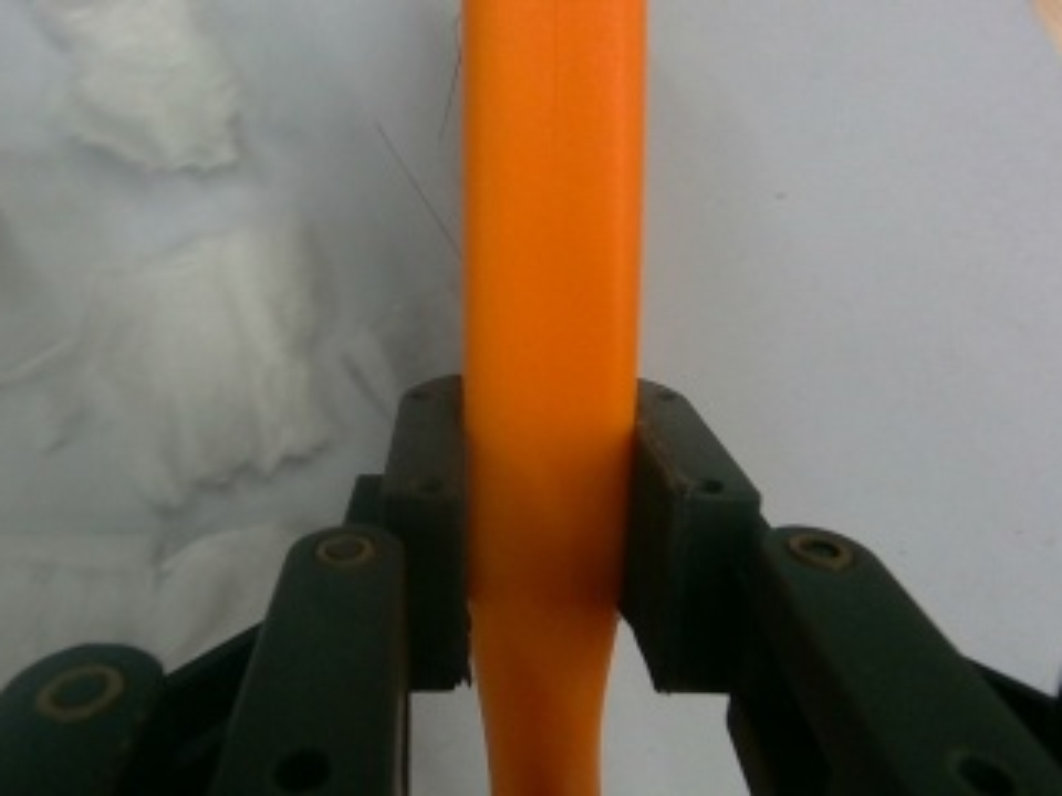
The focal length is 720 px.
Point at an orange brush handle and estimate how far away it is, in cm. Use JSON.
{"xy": [552, 250], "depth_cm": 8.5}
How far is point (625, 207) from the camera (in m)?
0.09
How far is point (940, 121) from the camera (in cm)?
18.8
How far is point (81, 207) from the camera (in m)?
0.15
